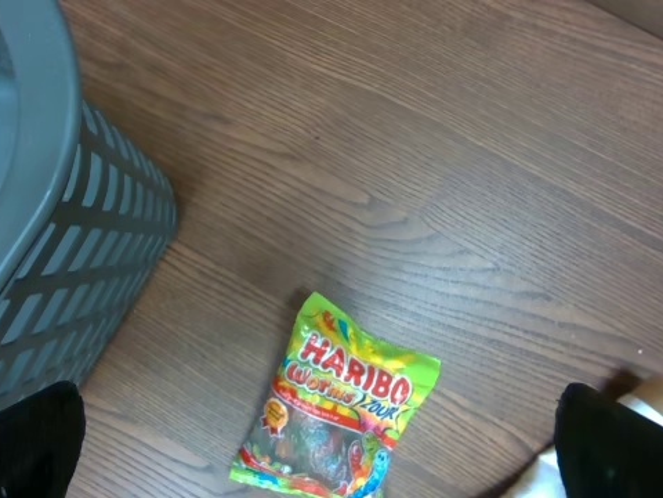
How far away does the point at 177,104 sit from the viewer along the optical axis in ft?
1.35

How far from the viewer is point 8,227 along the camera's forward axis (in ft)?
0.48

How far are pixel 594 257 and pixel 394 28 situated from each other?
278 mm

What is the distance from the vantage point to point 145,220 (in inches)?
11.42

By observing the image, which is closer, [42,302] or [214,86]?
[42,302]

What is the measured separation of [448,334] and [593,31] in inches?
12.14

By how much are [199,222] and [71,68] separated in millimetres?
266

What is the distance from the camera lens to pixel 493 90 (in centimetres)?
41.7

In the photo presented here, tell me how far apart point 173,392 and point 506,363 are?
11.97 inches

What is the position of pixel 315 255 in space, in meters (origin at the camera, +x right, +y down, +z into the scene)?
(-0.015, 0.006, 0.410)

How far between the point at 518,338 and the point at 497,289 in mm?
47

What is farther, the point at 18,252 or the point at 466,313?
the point at 466,313

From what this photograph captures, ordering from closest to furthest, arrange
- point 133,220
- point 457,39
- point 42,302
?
1. point 42,302
2. point 133,220
3. point 457,39

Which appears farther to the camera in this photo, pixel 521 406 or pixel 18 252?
pixel 521 406

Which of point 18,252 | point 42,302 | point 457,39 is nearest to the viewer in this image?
point 18,252

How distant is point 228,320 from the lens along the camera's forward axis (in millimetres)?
407

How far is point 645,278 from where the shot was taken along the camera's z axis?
16.25 inches

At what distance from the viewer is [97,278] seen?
0.26 meters

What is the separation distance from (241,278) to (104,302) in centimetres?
13.3

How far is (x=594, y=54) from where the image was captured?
418mm

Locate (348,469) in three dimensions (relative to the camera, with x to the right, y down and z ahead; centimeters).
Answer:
(1.4, 18.1, 36.7)

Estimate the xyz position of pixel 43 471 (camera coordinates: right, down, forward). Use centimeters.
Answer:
(-5.4, 4.2, 8.1)

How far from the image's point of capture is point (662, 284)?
0.41 m
